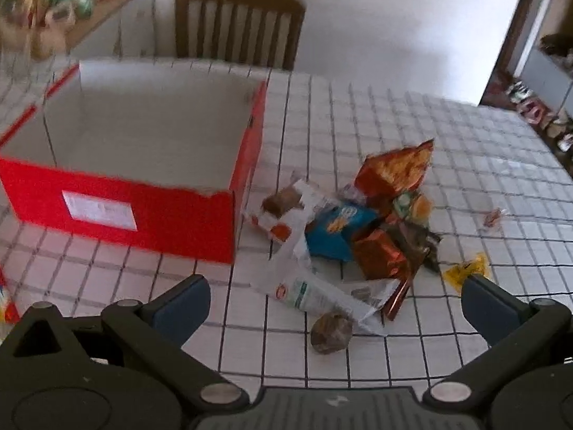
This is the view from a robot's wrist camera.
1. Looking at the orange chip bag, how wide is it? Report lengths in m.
0.049 m
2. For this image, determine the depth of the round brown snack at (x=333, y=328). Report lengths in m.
0.321 m
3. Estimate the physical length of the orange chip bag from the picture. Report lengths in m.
0.094 m
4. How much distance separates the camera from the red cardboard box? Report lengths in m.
0.474 m
